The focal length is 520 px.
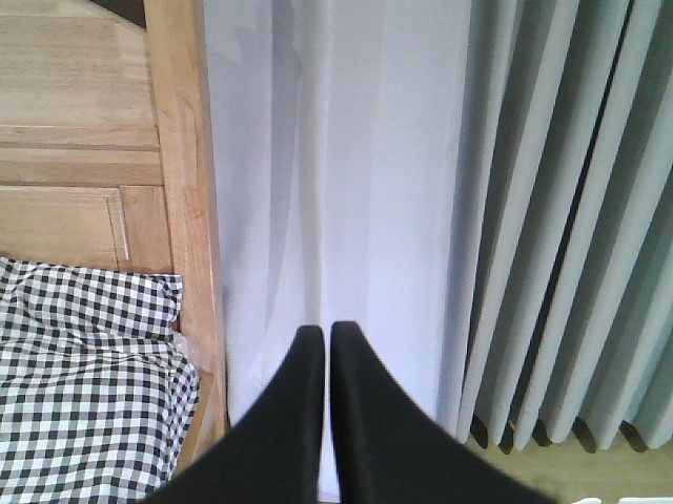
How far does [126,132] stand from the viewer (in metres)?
0.726

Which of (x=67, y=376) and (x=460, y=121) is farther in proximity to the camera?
(x=460, y=121)

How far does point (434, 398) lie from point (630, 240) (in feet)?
1.607

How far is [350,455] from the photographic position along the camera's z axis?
0.252 feet

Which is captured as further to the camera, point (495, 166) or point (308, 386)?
point (495, 166)

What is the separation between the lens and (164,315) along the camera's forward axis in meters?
0.802

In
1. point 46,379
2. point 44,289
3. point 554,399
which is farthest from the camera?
point 554,399

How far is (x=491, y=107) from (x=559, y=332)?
1.704 feet

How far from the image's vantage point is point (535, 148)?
3.075 feet

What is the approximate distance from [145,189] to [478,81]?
570mm

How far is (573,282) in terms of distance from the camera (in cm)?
104.6

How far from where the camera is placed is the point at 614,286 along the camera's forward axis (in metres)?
1.072

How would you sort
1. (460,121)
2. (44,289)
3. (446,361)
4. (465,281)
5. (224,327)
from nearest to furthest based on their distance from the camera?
(44,289) → (460,121) → (224,327) → (465,281) → (446,361)

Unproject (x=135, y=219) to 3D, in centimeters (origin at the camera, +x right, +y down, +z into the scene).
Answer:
(-28.5, -1.5, 78.2)

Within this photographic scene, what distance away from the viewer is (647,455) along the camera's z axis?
4.194ft

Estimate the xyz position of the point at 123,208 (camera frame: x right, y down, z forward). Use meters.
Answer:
(-0.298, -0.032, 0.773)

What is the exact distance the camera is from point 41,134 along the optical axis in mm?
727

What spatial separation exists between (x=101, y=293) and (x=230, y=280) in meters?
0.217

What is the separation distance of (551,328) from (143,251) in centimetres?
81.9

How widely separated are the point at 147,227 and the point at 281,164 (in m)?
0.240

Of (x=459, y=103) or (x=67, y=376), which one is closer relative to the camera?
(x=67, y=376)

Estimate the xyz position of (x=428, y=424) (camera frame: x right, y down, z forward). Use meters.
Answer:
(0.015, 0.029, 0.079)

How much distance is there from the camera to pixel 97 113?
71.6 centimetres
